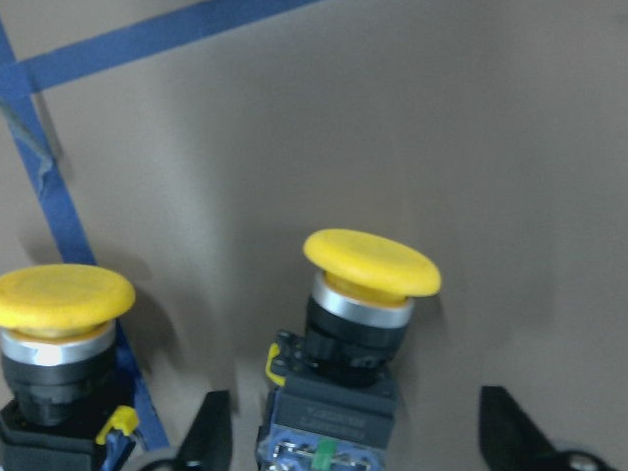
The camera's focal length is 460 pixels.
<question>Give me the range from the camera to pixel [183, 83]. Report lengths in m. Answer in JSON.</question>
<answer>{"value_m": 0.142}</answer>
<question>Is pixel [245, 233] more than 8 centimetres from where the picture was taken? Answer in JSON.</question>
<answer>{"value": true}</answer>
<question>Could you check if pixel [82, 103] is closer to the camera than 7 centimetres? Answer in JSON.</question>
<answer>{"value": false}</answer>
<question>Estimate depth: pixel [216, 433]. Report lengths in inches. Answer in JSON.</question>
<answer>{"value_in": 5.0}</answer>
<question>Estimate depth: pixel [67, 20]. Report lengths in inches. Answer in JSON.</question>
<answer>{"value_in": 5.4}</answer>
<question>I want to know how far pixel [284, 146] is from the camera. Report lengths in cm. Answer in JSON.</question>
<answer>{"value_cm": 14.6}</answer>
